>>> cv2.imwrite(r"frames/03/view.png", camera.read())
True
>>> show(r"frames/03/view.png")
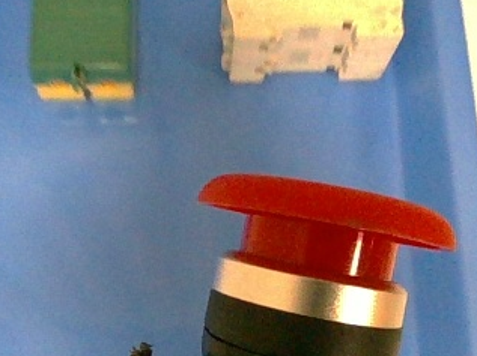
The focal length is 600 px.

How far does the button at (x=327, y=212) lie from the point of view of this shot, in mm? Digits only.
78
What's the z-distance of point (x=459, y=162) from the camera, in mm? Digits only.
247
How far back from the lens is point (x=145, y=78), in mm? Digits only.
284
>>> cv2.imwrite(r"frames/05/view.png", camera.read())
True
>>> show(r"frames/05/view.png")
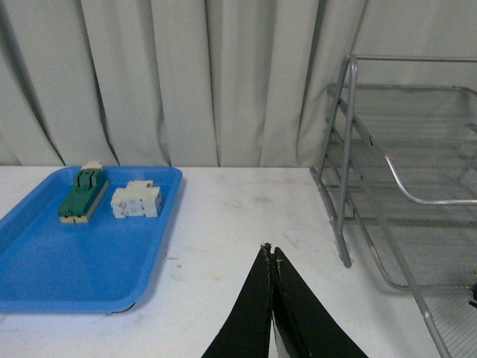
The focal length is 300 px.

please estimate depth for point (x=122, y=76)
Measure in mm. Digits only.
563
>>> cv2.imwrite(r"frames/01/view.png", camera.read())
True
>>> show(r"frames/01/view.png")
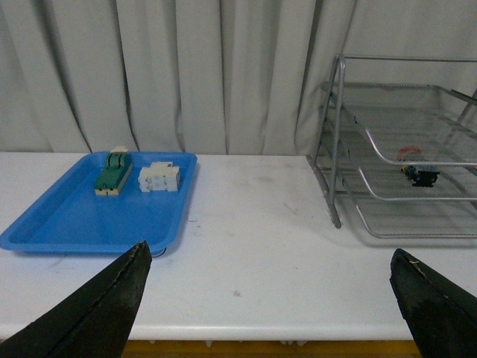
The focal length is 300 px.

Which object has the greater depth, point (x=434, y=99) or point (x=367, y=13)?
point (x=434, y=99)
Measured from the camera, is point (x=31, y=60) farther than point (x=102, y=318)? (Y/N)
Y
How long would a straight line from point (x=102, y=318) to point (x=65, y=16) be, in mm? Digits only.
692
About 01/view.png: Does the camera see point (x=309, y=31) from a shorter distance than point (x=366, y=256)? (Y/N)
N
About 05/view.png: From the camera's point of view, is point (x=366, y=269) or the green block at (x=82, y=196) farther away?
green block at (x=82, y=196)
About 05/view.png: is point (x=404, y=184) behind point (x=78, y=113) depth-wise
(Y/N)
N
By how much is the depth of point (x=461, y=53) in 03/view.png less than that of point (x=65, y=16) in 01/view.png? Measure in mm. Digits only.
309
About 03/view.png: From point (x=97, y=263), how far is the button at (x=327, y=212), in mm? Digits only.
183
